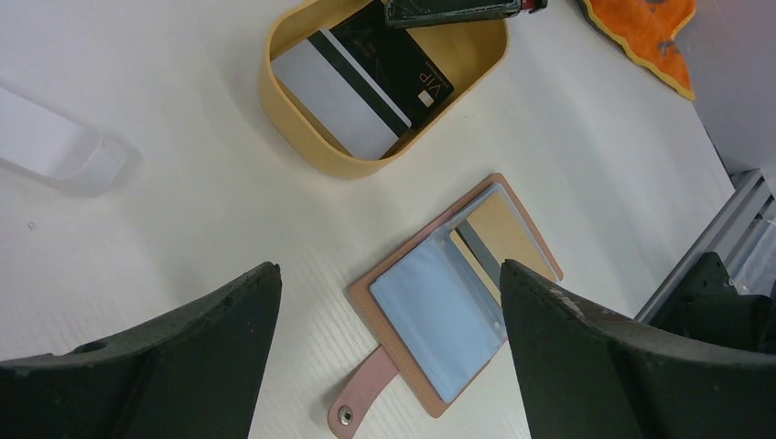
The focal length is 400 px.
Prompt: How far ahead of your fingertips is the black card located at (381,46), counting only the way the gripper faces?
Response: roughly 19.0 centimeters

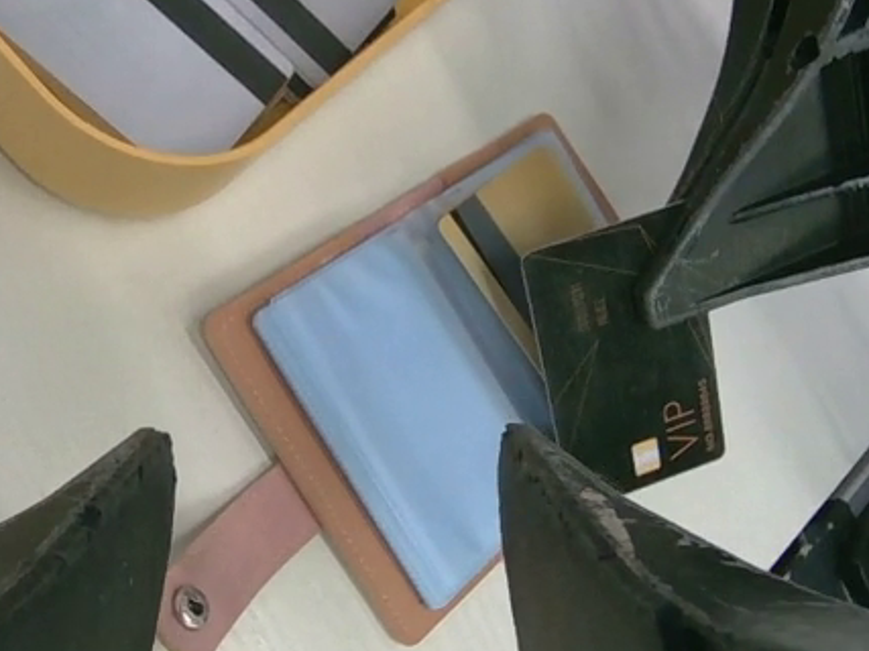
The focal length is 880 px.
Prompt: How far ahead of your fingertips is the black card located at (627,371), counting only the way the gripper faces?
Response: roughly 7.5 centimeters

